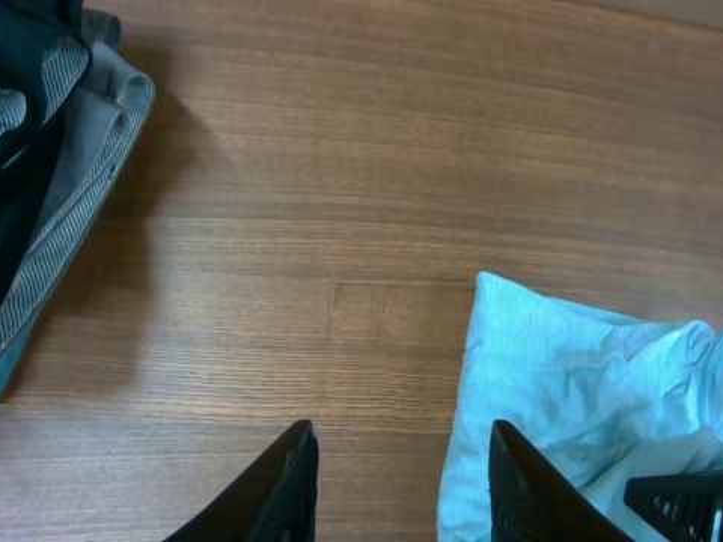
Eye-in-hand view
Distance of the point at <454, 176> from camera < 15 cm?

Nope

Between the point at <672, 354> and the point at <97, 124>, how far is it (cm)? Round it.

Approx. 39 cm

the depth at the point at <672, 354> (cm)? Round it.

Approx. 31 cm

I want to know how far the point at <231, 193> is from the camera. Give it in cm. Round it.

Approx. 37 cm

How far is the point at <246, 136> from me, looking through this camera (cm)? Round it.

Approx. 38 cm

What depth does the camera see the point at <97, 124> at (cm)? Round it.

Approx. 30 cm

At what distance from the camera does the point at <640, 222> appear (cm)? Round it.

Approx. 39 cm

What's the depth to the point at <332, 318> (cm)? Round it.

Approx. 35 cm

